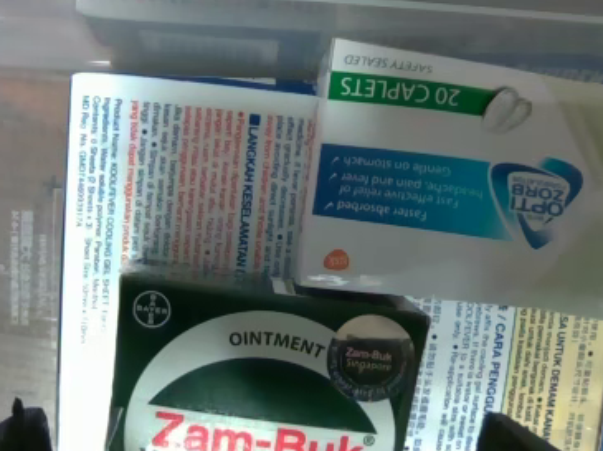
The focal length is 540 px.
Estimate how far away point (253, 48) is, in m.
0.156
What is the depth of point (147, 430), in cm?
11.1
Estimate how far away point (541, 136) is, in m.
0.105
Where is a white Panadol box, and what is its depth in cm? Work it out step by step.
Position in the image: (522, 189)
Edges: (545, 308), (576, 84)
Apparent size = √((576 - 545)² + (308 - 84)²) = 226 px
Physical size ≈ 4.5 cm
Distance = focal length · physical size / apparent size = 540 · 4.5 / 226 = 10.8 cm
